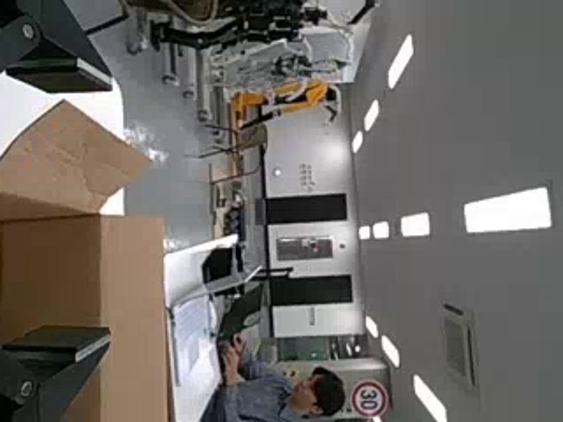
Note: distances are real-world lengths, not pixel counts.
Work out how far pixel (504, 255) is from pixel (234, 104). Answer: 15.2 ft.
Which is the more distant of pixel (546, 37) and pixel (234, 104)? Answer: Pixel (234, 104).
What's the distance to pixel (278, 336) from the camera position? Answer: 28.1 ft.
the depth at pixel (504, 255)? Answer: 10.2 ft.
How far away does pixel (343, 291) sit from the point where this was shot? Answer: 27.7 ft.
